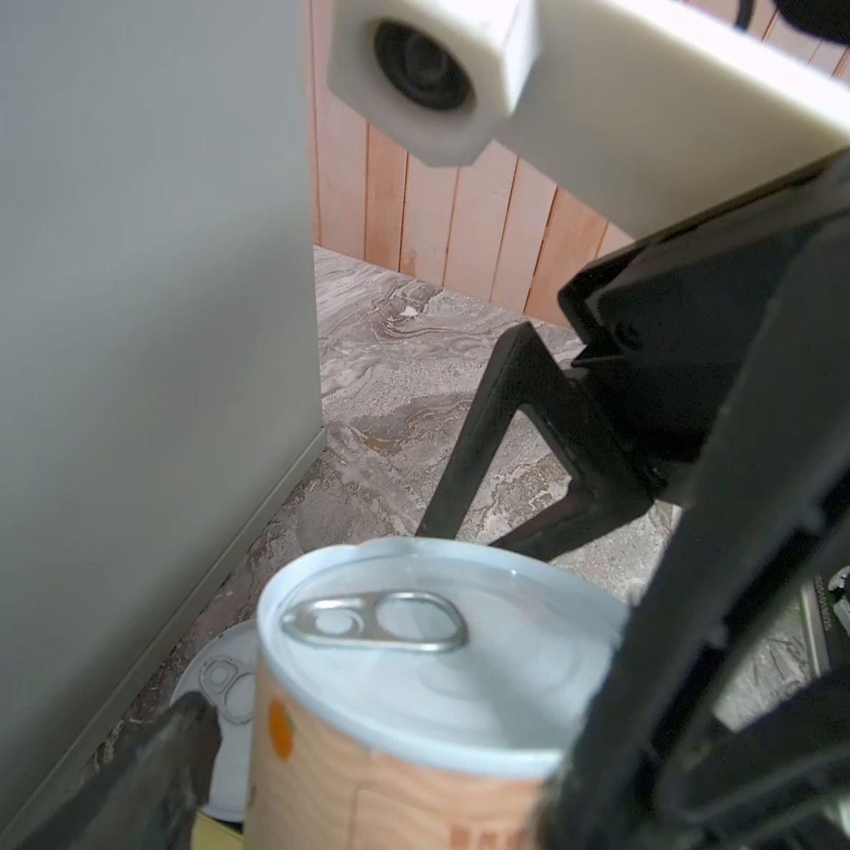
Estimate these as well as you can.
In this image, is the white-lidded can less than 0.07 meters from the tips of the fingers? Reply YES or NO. YES
